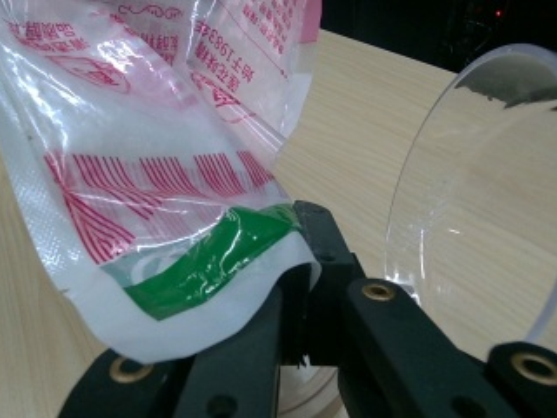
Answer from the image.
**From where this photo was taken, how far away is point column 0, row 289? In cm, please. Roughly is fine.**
The depth is 25 centimeters.

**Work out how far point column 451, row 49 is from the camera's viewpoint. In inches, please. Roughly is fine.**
The depth is 67 inches.

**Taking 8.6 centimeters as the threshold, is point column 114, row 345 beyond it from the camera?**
no

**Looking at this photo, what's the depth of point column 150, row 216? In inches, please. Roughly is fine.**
Its depth is about 3 inches.

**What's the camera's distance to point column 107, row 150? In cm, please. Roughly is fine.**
The camera is 8 centimeters from point column 107, row 150.

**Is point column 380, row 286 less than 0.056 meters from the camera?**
no

